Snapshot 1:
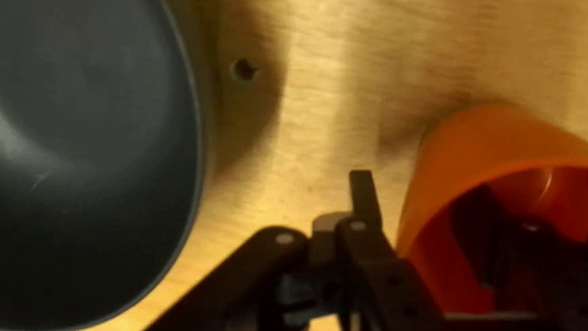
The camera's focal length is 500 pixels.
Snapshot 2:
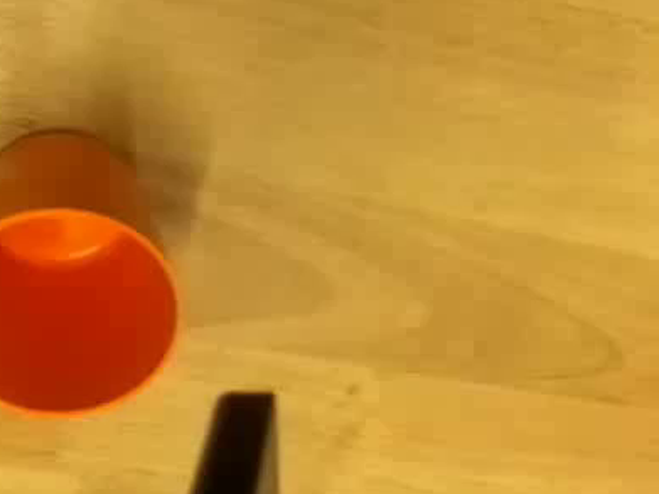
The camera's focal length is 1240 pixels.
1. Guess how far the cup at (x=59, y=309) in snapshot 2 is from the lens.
About 44.8 centimetres from the camera.
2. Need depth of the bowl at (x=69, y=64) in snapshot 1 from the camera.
The depth is 21.9 centimetres.
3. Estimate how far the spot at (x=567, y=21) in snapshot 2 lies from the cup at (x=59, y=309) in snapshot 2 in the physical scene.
Around 21.5 centimetres, point to point.
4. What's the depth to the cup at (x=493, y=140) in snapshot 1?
I'd estimate 13.4 centimetres.
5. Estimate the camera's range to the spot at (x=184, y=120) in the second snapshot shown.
45.9 centimetres from the camera.
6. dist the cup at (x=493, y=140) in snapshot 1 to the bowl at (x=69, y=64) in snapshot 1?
It comes to 17.7 centimetres.
